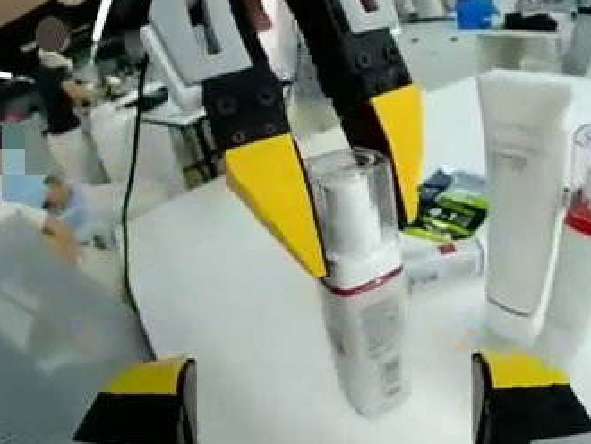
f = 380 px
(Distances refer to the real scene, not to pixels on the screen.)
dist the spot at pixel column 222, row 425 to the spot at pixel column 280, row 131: 23 cm
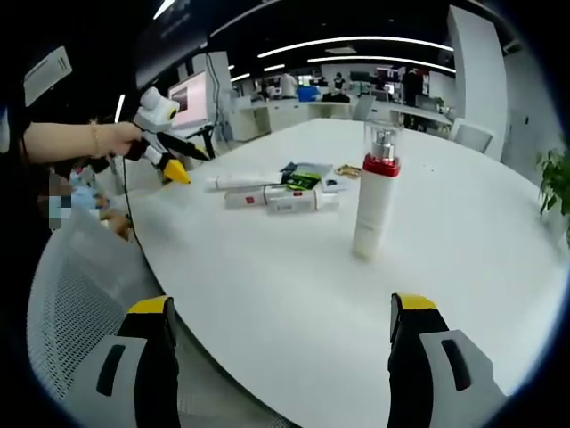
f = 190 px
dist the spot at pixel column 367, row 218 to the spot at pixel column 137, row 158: 41 cm
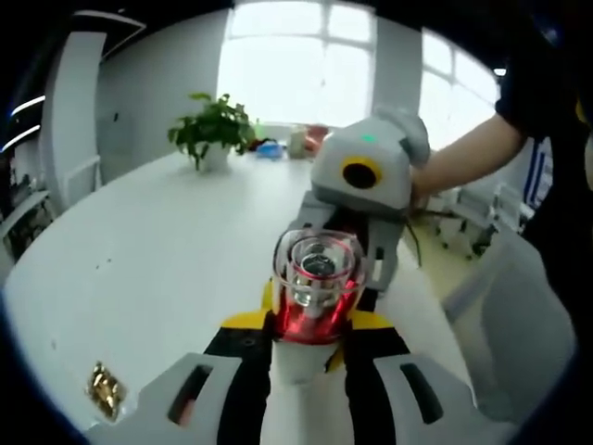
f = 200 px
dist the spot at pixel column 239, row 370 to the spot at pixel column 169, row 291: 25 cm
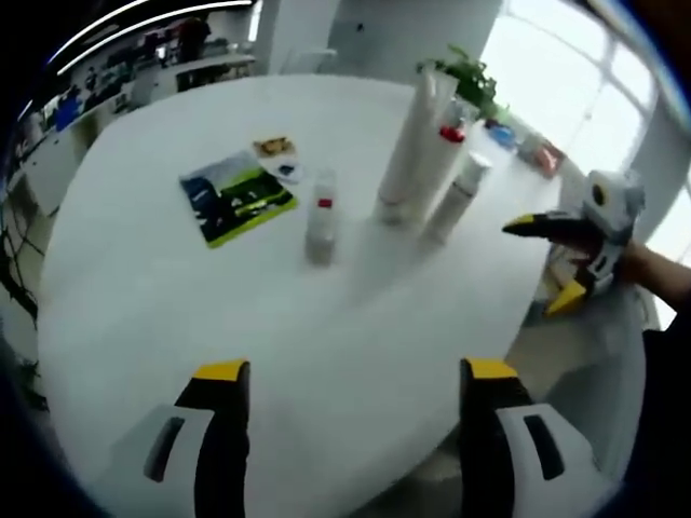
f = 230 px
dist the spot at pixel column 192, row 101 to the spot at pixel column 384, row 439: 90 cm
